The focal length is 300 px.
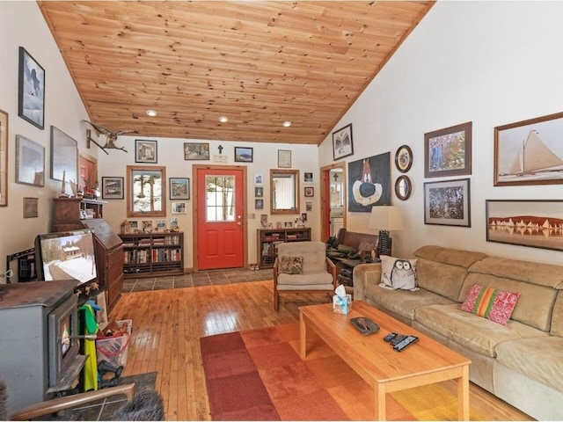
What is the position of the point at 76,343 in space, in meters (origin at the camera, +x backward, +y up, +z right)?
(-1.97, -0.87, -1.34)

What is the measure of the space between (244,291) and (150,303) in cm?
132

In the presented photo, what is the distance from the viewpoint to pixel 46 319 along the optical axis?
1579mm

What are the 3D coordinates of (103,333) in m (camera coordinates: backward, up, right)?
(-2.48, -1.01, -1.46)

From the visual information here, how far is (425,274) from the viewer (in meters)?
3.17

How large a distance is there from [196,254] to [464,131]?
193 inches

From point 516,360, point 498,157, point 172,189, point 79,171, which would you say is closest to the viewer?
point 516,360

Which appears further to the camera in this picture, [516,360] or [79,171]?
[79,171]

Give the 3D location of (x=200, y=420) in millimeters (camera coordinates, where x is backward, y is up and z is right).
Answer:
(-1821, -1267, -491)

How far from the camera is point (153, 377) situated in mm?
2285

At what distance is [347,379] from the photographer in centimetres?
223

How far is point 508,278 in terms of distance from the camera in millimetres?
2418

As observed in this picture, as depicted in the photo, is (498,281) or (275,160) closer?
(498,281)

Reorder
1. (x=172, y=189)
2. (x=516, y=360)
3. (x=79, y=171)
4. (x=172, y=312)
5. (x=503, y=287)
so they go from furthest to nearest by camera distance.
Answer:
(x=172, y=189) > (x=79, y=171) > (x=172, y=312) > (x=503, y=287) > (x=516, y=360)

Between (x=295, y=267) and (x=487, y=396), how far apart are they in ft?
7.47

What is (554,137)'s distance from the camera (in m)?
2.43

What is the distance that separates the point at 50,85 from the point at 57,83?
0.21 m

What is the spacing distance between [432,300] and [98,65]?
4.72 m

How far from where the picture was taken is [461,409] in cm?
168

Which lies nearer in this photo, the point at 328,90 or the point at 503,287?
the point at 503,287

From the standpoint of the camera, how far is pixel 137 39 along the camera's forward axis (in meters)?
3.47

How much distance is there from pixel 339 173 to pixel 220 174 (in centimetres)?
310

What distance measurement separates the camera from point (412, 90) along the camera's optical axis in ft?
12.8
